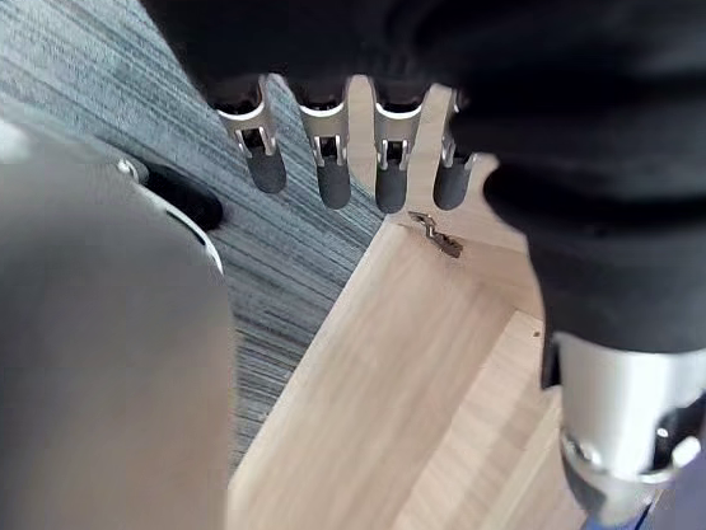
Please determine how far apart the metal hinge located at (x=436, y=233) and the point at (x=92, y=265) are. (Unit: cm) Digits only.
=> 47.9
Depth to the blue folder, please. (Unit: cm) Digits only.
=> not found
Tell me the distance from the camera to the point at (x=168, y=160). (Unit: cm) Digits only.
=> 56.0
